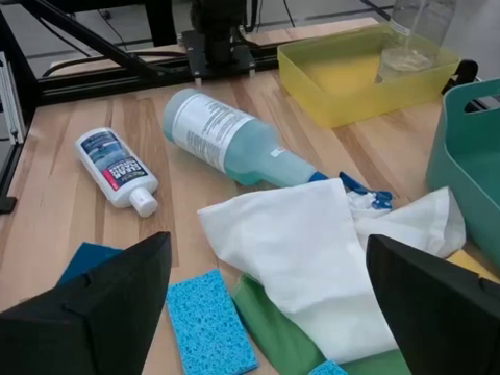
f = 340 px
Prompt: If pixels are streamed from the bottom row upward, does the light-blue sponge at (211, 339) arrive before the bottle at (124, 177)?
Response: yes

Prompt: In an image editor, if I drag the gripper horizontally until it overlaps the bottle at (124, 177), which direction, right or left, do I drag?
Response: left

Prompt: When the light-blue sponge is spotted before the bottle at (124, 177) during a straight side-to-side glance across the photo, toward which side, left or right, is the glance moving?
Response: left

